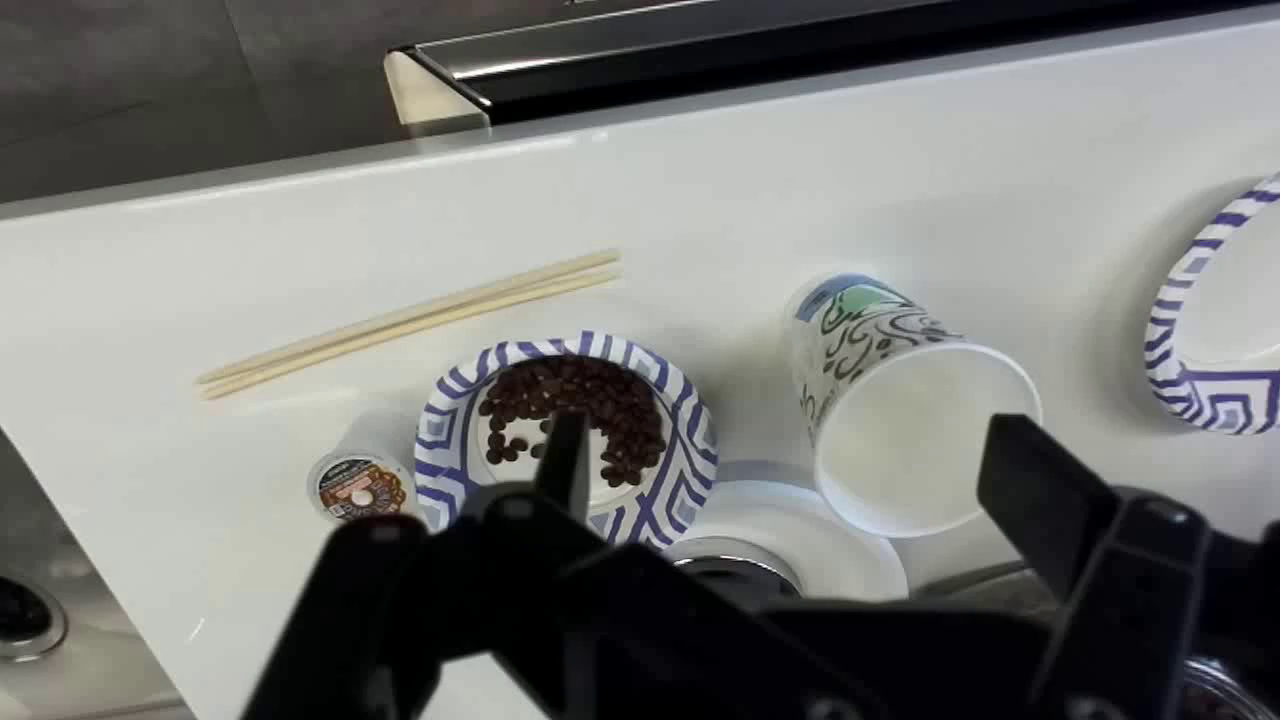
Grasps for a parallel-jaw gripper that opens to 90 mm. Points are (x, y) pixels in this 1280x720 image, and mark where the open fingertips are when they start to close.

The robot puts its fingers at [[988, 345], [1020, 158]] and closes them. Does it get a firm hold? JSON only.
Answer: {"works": false, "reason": "finger_hits_object"}

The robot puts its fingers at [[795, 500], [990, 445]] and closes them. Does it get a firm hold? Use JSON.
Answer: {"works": true}

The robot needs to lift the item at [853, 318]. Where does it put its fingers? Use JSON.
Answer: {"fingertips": [[774, 454], [964, 476]]}

